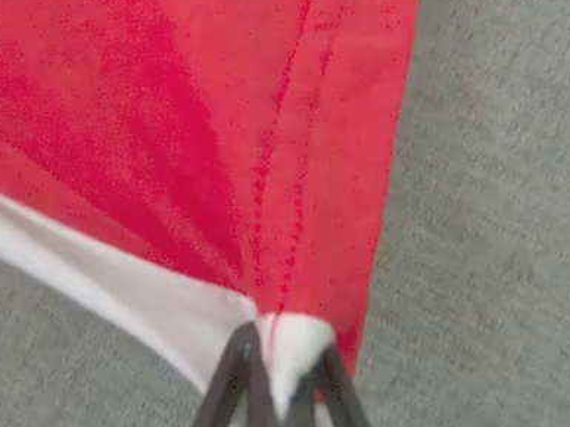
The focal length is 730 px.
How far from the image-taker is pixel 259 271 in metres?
0.142

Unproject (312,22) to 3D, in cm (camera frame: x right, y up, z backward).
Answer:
(0.6, 4.1, -16.6)

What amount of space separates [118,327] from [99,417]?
19 millimetres

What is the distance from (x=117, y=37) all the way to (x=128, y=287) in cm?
5.5

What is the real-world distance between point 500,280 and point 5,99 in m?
0.116

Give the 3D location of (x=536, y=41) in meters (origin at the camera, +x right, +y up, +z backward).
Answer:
(0.059, 0.040, -0.177)

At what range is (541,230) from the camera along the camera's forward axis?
163 millimetres

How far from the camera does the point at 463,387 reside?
155 mm

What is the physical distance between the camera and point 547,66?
0.175m

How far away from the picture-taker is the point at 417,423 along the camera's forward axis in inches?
6.05

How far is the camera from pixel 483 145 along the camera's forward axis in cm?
16.9

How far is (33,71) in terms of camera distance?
164 mm

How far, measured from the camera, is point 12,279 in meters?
0.156

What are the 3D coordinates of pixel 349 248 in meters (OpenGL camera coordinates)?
(0.013, -0.007, -0.150)

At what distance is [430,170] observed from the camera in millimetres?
167
